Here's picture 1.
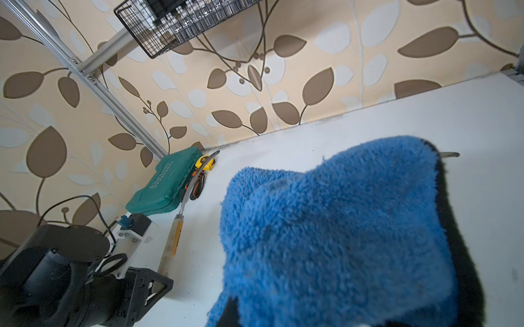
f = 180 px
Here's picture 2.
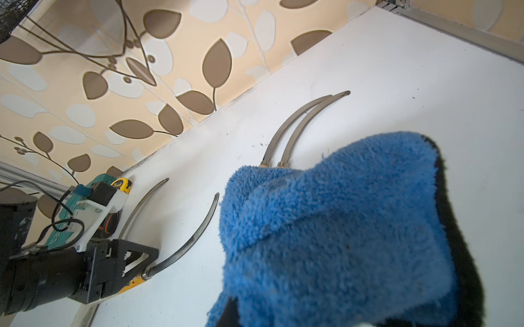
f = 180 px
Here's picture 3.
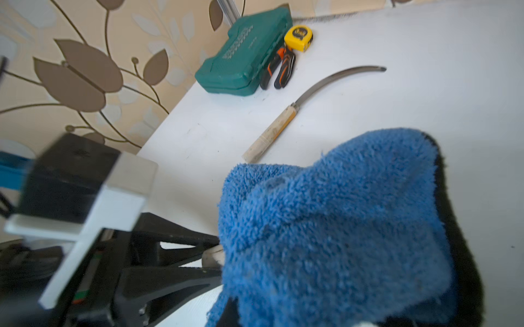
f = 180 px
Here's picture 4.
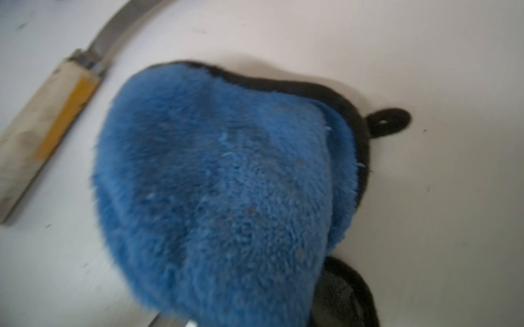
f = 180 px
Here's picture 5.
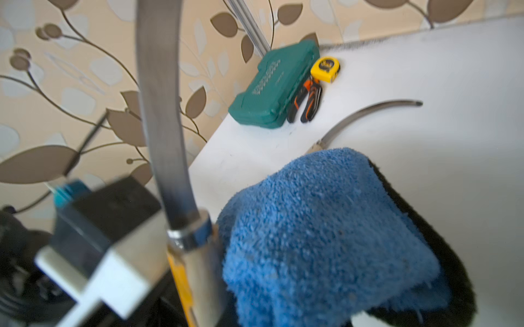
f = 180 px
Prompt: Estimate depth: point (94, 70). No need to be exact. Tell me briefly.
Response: The distance from the camera to point (94, 70) is 47 cm.

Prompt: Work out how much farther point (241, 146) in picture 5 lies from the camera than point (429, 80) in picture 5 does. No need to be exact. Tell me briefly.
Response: The difference in camera distance, point (241, 146) in picture 5 minus point (429, 80) in picture 5, is 20 cm.

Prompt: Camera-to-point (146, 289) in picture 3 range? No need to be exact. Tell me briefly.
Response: Point (146, 289) in picture 3 sits 13 cm from the camera.

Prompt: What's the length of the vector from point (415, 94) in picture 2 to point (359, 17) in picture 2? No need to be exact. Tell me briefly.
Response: Taking depth into account, point (415, 94) in picture 2 and point (359, 17) in picture 2 are 29 cm apart.

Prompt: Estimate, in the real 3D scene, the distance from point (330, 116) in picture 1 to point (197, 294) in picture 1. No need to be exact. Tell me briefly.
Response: The straight-line distance between point (330, 116) in picture 1 and point (197, 294) in picture 1 is 55 cm.

